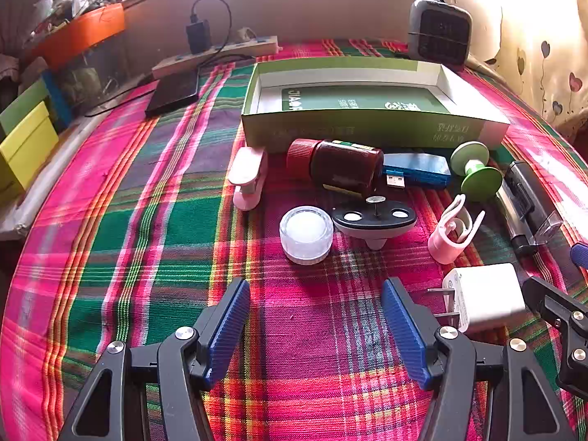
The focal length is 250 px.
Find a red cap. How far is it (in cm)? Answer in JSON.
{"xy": [300, 151], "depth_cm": 15.2}
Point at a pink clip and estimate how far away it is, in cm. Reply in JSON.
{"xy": [455, 218], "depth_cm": 13.1}
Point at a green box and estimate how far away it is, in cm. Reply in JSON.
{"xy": [371, 101], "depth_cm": 24.6}
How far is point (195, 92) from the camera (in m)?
0.267
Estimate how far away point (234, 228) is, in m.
0.147
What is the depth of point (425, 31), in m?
0.315
